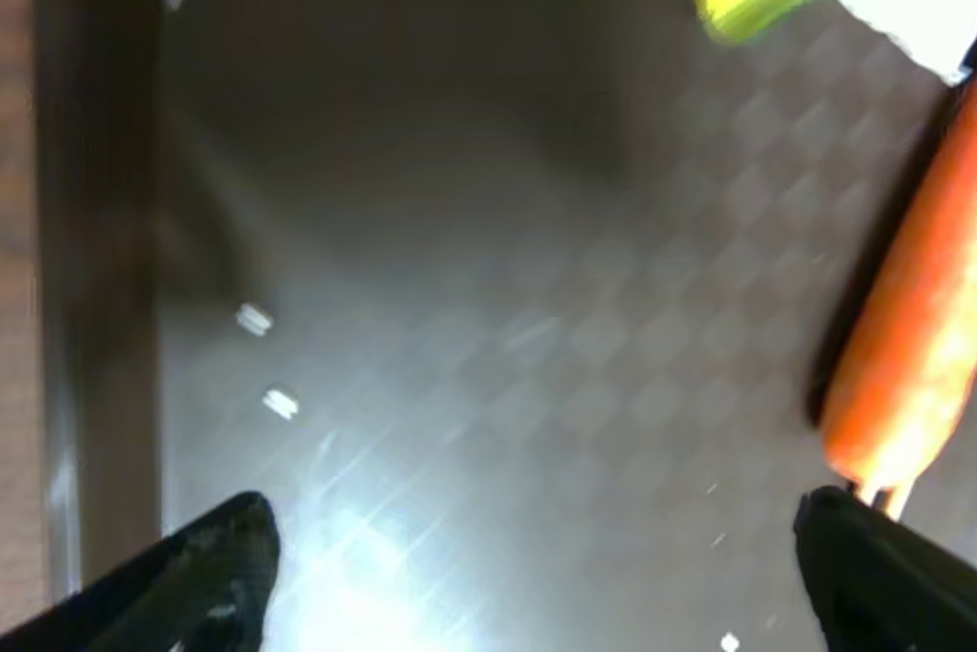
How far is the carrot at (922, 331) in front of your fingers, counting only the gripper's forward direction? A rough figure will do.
7 cm
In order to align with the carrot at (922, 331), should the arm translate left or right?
Right
